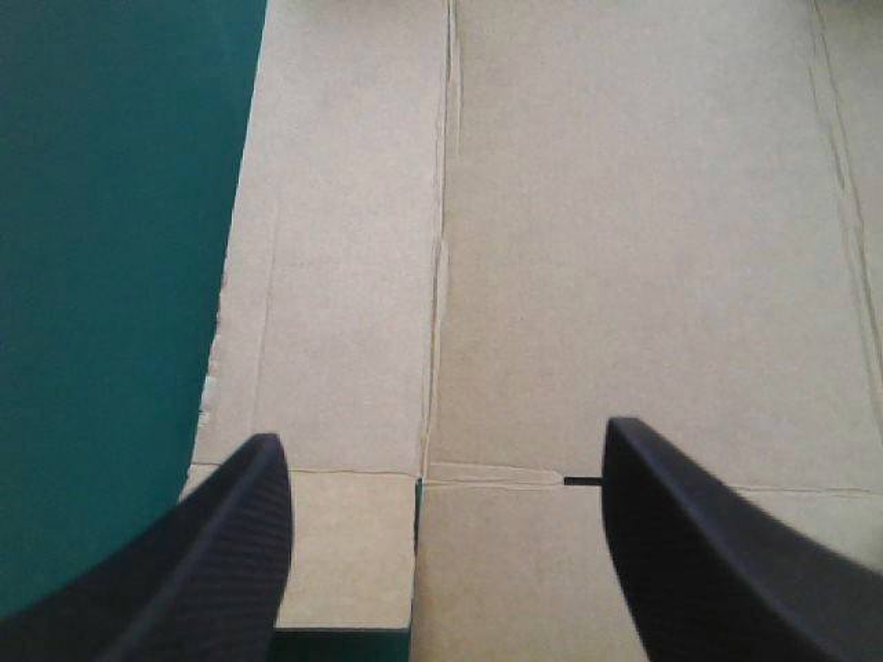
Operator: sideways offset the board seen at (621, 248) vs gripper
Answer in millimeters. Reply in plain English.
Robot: The lateral move that lines the hand up with the board seen at (621, 248) is 89 mm right.
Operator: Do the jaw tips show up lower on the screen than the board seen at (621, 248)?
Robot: Yes.
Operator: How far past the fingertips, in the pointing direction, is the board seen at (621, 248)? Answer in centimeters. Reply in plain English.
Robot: The approach-axis offset between the TCP and the board seen at (621, 248) is 21.1 cm.
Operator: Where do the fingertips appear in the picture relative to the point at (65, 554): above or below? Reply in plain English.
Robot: In the picture, the fingertips are above the point at (65, 554).
